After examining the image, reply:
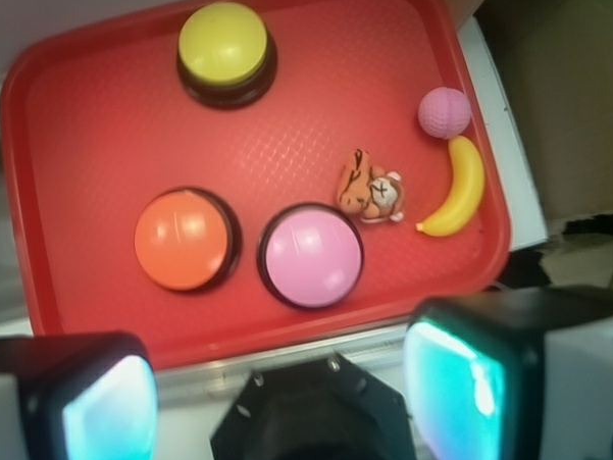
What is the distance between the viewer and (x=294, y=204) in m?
0.268

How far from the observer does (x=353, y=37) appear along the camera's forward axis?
0.998ft

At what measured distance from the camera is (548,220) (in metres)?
0.312

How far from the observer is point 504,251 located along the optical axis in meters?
0.288

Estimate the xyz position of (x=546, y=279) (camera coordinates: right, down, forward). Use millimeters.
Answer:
(210, 44, 292)

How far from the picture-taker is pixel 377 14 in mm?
308

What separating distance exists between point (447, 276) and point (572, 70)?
197mm

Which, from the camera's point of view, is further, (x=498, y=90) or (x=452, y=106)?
(x=498, y=90)

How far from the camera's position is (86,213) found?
27.3cm

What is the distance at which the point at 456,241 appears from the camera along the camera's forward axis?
0.971ft

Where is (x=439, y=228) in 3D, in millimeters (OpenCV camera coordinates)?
(108, -1, 279)

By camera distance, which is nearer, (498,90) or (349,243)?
(349,243)

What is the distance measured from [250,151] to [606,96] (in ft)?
0.916

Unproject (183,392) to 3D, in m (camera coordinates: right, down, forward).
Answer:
(-0.102, 0.136, 0.269)

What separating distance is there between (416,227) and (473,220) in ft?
0.183

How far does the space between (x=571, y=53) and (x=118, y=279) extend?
0.417 meters

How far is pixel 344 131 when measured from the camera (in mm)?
296

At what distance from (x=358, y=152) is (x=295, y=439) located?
204 mm

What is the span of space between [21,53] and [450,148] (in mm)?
396

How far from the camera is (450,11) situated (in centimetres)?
29.5
